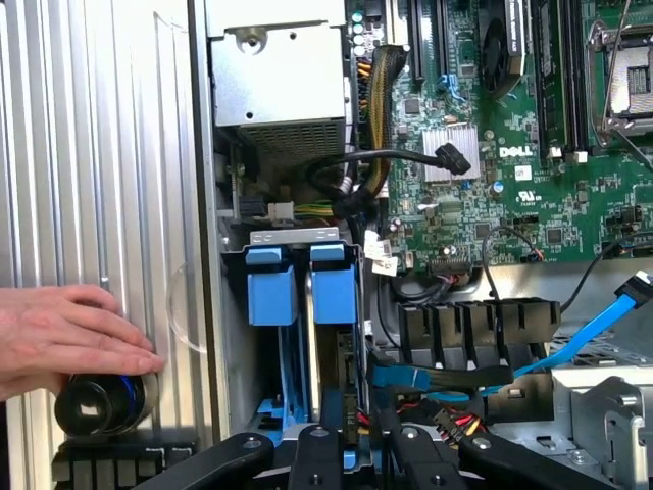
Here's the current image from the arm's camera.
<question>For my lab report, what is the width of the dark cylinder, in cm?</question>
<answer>4.8 centimeters.</answer>
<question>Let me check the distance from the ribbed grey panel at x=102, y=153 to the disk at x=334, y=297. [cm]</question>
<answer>29.4 centimeters.</answer>
